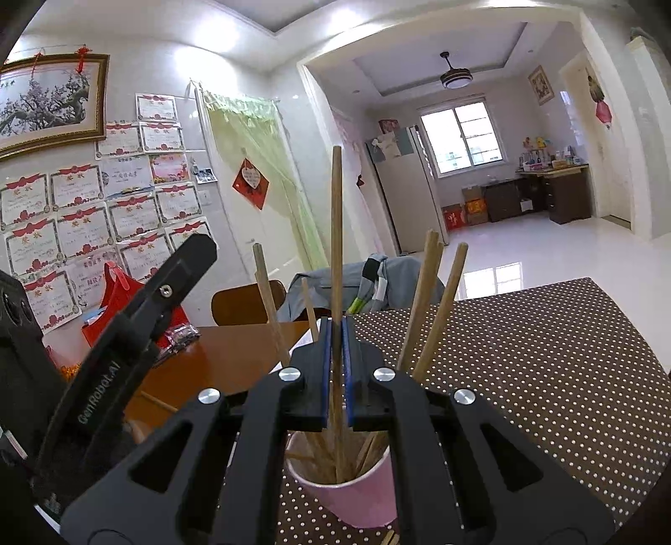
<question>Tell me the distance from the camera to the brown dotted mat located at (545, 356). Give it in centimetres. Roughly is fine. Spell it out.</question>
<answer>Twenty-five centimetres.</answer>
<question>what depth is the spot located at (180, 336) at
Give it in centimetres. Roughly is fine. Spell it out.</question>
<answer>Seventy-five centimetres.</answer>
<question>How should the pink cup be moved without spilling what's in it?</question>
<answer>Keep it upright and lift it slowly so the sticks don't tip it over.</answer>
<question>What's the camera depth reading for the surface at (503, 90) (centimetres)? Roughly is fine. Spell it out.</question>
<answer>Two hundred ninety-nine centimetres.</answer>
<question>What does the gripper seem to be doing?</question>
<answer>Gripping a wooden stick at the cup</answer>
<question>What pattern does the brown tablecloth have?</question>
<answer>Small white polka dots</answer>
<question>Estimate the camera's range to the loose chopstick located at (158, 403). Give it in centimetres. Roughly is fine. Spell it out.</question>
<answer>Forty-one centimetres.</answer>
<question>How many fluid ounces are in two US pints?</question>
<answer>32 fluid ounces</answer>
